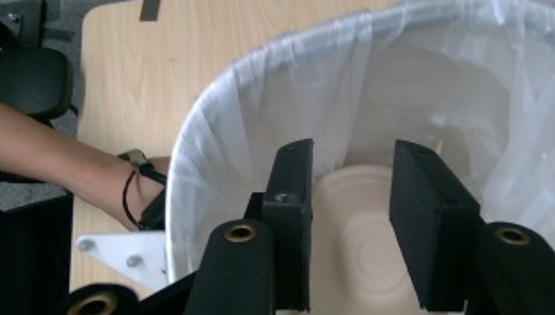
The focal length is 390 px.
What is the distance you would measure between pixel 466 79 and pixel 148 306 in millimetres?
202

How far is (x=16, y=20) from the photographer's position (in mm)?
1340

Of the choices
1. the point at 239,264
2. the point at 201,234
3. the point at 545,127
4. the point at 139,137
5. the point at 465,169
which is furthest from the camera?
the point at 139,137

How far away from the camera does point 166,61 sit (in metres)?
0.466

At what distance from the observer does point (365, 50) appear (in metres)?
0.180

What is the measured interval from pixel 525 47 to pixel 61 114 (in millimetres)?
437

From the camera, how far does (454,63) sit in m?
0.193

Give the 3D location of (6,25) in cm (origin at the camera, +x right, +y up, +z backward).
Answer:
(-87.6, 43.0, -132.4)

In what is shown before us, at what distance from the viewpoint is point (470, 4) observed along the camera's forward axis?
167 millimetres

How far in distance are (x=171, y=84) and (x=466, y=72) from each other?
343 mm

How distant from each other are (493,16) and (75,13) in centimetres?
148.5

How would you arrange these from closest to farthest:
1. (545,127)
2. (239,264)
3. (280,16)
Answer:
1. (239,264)
2. (545,127)
3. (280,16)

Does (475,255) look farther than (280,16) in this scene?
No

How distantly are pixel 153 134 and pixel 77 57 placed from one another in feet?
3.392

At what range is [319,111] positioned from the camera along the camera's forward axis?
21.6 cm

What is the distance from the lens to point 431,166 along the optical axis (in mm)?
88

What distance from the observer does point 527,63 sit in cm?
17.3

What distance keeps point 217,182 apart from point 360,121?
0.117 meters

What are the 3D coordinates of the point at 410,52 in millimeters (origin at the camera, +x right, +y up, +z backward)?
(67, 53, -187)

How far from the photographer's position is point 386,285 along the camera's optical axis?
12.13 inches

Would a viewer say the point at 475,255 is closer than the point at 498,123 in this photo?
Yes

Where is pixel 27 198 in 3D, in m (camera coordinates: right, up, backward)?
(-0.705, -0.115, -1.172)

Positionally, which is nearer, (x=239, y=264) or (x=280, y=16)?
(x=239, y=264)
